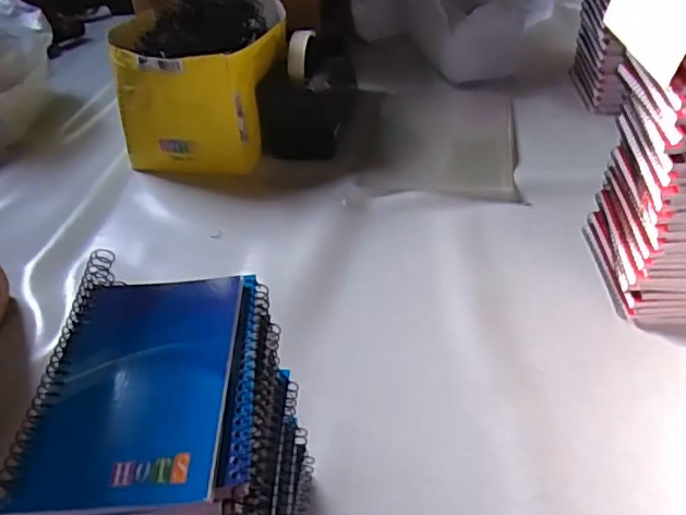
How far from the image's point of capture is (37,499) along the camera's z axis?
0.248m

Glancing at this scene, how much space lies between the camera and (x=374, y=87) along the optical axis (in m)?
0.909

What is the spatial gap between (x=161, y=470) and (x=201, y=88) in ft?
1.640

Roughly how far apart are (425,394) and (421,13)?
0.586m

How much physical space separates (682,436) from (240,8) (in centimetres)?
62.6

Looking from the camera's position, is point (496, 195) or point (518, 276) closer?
point (518, 276)

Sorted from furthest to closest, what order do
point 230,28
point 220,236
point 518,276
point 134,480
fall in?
point 230,28, point 220,236, point 518,276, point 134,480

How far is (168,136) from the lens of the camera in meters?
0.719

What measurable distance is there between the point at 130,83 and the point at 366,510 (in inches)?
20.14

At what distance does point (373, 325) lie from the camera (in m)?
0.539

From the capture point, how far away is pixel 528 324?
20.48 inches

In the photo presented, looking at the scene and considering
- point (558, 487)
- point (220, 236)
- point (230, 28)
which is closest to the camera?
point (558, 487)

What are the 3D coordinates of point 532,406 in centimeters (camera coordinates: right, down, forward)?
(13.7, 10.8, 45.9)

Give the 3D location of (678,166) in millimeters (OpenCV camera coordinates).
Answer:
(228, -62, 430)

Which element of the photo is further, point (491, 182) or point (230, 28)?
point (230, 28)

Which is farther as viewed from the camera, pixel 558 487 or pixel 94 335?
pixel 558 487

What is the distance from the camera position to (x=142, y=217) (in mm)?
677

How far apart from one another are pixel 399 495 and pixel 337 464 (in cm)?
4.8

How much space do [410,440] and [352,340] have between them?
0.344 ft

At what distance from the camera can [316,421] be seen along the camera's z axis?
46.4 cm

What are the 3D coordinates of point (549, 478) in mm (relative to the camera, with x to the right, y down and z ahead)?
(135, 144, 414)

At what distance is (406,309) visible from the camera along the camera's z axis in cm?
54.9

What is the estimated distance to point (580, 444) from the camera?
0.433m
